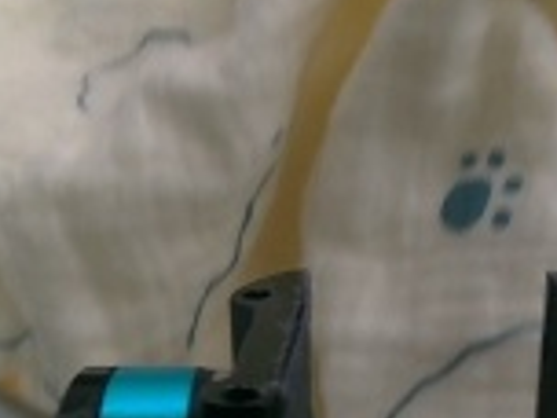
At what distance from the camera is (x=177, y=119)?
0.433 ft

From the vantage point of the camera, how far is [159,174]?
0.422 ft

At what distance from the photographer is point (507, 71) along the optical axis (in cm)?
12.6

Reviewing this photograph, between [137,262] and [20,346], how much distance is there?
0.04 meters

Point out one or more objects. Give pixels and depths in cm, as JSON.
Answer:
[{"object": "cloth", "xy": [456, 137], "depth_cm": 12.7}]

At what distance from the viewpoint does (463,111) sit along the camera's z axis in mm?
127

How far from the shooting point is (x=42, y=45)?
0.17 meters

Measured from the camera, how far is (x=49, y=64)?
0.17 metres

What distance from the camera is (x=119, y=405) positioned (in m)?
0.08

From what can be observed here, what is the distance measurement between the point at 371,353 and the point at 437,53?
0.05m

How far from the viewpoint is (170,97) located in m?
0.13

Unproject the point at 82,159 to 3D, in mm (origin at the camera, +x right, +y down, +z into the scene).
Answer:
(-31, -7, 131)

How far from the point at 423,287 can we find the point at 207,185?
38 millimetres

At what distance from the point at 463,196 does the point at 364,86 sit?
23 mm

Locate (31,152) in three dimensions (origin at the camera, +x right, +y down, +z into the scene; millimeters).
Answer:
(-40, -9, 137)
